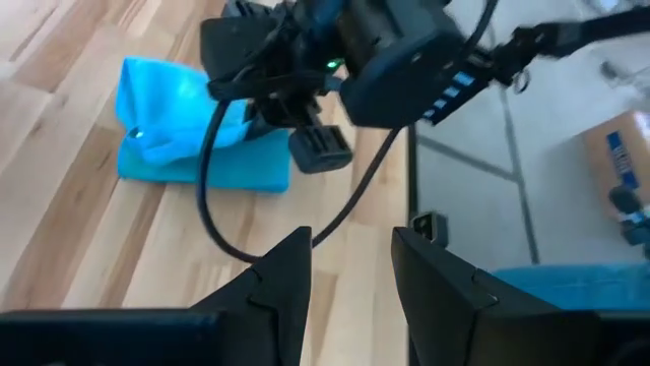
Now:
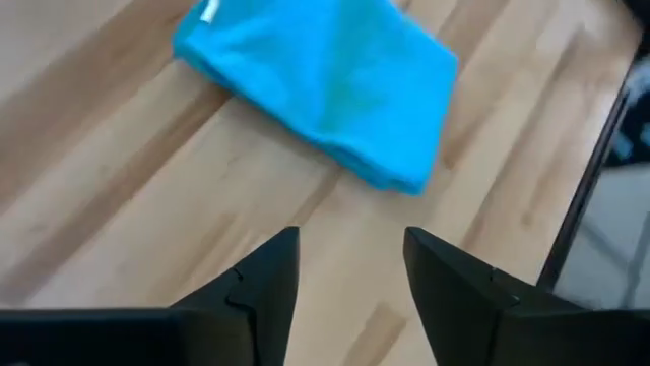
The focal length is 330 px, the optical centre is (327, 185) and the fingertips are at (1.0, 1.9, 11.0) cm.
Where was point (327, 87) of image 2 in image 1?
[224, 154]
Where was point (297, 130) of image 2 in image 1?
[216, 189]
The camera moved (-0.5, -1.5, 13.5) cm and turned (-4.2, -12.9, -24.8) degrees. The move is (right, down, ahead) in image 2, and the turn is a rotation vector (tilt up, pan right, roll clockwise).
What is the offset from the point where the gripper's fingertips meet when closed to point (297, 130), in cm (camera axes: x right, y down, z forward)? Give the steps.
Match in image 1: (216, 189)
Lens distortion: small
Without the rotation = (216, 189) rotated by (4.2, 12.9, 24.8) degrees = (305, 136)
Parallax in x = 305 - 297 = 8 px, too small to triangulate
Depth ≈ 22.2 cm
Right of the camera = (x - centre x) * depth / focal length = (297 - 327) * 22.2 / 330 = -2.0 cm
Down from the camera = (y - centre y) * depth / focal length = (130 - 185) * 22.2 / 330 = -3.7 cm
From the fingertips = (right, down, depth) - fingertips = (-2.0, -3.7, 22.2) - (1.0, 1.9, 11.0) = (-3.0, -5.6, 11.2) cm
Would closing now pinch that exact spot? no
